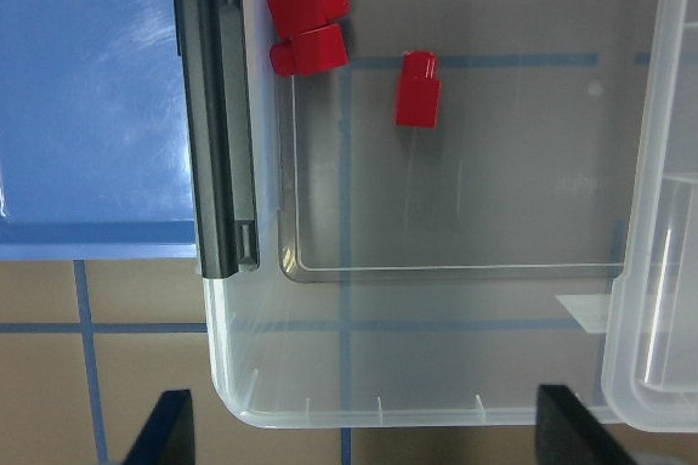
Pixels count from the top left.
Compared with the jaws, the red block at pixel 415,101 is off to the right.
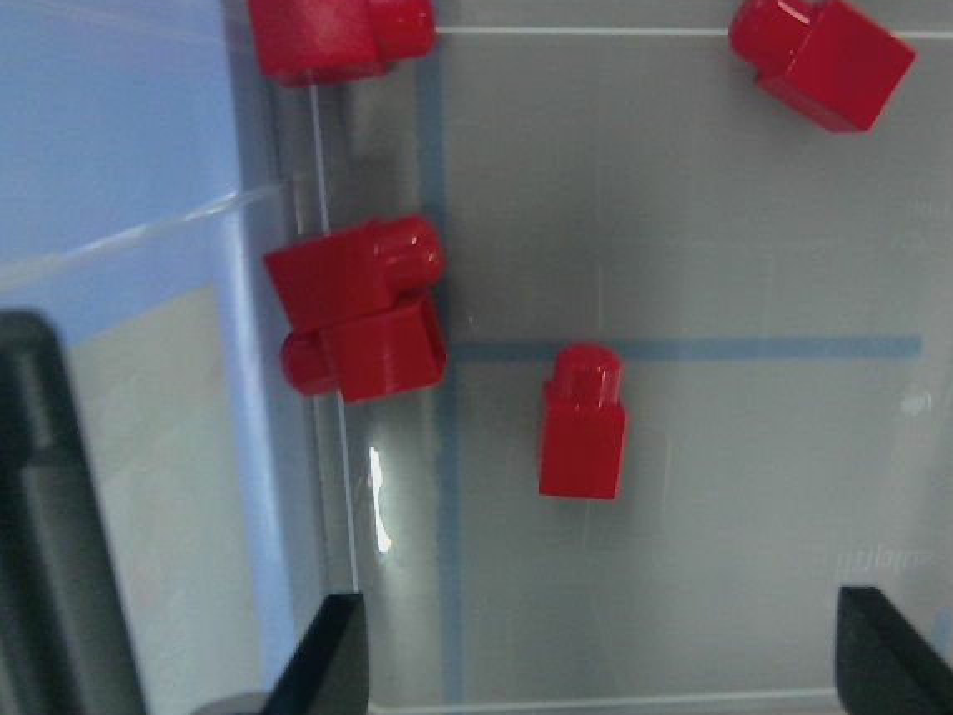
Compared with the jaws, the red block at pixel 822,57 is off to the right.
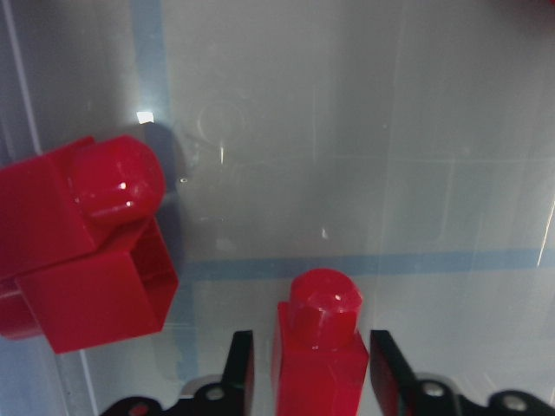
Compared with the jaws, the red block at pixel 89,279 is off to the left.
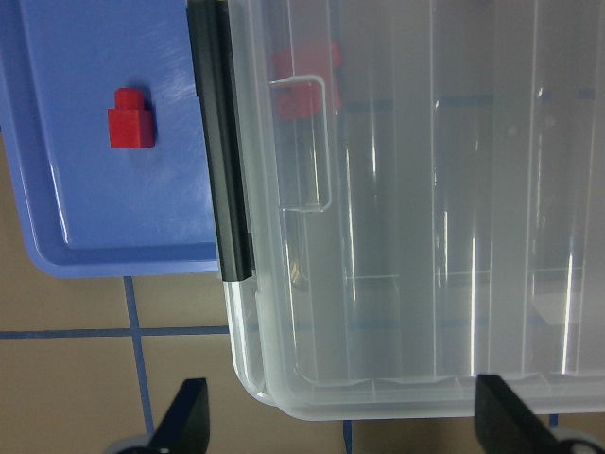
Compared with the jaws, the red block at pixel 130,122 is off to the left.
